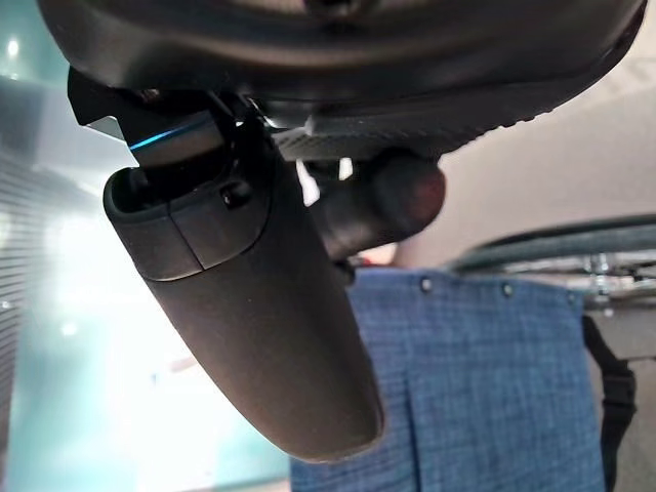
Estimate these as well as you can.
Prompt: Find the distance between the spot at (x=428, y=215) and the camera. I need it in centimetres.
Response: 8.4 centimetres

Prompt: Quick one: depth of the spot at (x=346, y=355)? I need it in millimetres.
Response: 78 millimetres

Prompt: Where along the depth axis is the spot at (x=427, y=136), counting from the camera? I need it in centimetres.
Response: 7.5 centimetres

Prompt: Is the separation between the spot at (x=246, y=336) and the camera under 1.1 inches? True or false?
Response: false

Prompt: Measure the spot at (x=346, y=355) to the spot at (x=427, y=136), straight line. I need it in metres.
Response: 0.057 metres

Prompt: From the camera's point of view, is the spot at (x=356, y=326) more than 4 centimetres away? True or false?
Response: true

